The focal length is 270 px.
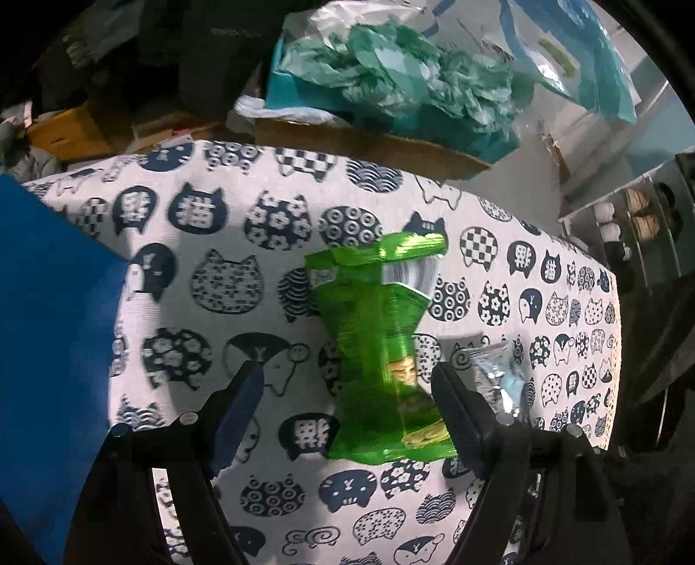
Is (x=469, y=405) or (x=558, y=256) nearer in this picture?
(x=469, y=405)

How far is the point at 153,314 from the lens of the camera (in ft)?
0.388

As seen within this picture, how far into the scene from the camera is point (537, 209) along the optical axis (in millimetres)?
846

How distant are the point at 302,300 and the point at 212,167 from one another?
4.10 inches

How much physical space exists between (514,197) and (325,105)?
89.2cm

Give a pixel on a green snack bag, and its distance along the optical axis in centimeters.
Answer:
(382, 348), 12.6 centimeters

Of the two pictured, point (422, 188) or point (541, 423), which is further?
point (541, 423)

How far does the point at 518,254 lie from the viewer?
0.660 ft

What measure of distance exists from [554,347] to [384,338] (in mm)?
235

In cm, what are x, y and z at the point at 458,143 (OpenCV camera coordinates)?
(14.7, -19.4, 28.3)

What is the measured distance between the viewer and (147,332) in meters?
0.115

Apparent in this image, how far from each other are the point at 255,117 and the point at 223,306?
0.223m

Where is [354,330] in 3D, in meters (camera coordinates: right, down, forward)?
(0.004, 0.019, 0.131)

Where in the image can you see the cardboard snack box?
(47,329)

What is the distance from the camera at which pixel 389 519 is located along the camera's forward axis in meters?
0.147

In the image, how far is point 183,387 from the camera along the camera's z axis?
120 mm

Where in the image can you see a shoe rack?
[630, 217]

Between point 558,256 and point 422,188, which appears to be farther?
point 558,256

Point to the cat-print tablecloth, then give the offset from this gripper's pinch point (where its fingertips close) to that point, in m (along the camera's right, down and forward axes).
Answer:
(209, 278), offset (-0.077, -0.043, 0.006)

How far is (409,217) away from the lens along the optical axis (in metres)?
0.177

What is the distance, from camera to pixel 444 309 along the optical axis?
18.7 cm
